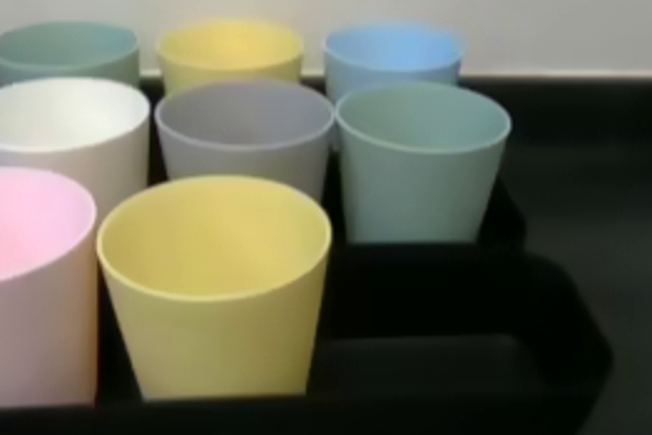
In this gripper camera view, is the pale yellow cup located at (212,244) narrow enough to fit between fingers that open to 39 mm?
A: Yes
B: No
B: No
The pale yellow cup located at (212,244) stays where it is. Does the green cup located at (416,162) need to be moved left or right to reach it?
A: left
B: right
A: left
Without touching the camera, which way should the black tray located at (461,349) be moved sideways so that it's centred horizontally in the frame?
A: right
B: left
B: left
Is the width of the green cup located at (416,162) too great for fingers that open to 40 mm?
A: No
B: Yes
B: Yes
From what you can see on screen, is the pale yellow cup located at (212,244) up or down from the black tray located at (461,349)?
A: up
B: down
A: up
